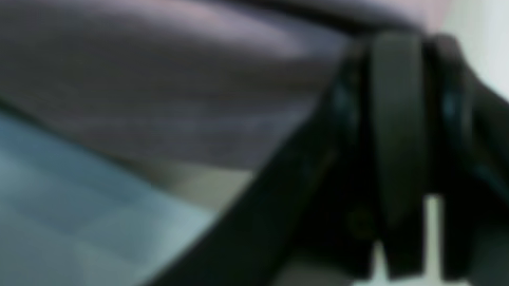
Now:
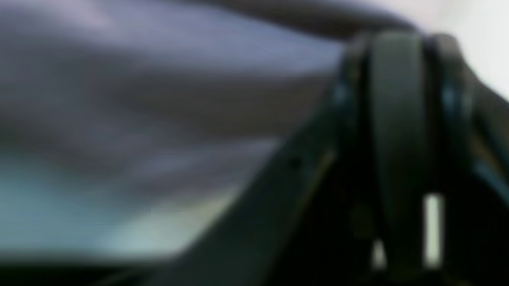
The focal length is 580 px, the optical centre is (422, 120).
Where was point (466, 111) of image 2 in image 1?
on the gripper
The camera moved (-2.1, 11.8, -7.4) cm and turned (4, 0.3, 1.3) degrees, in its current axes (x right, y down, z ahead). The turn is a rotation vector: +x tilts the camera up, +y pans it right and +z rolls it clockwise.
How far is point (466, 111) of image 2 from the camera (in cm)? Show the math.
In image 1: it moves with the camera, so can't triangulate
Depth ≈ 9.4 cm
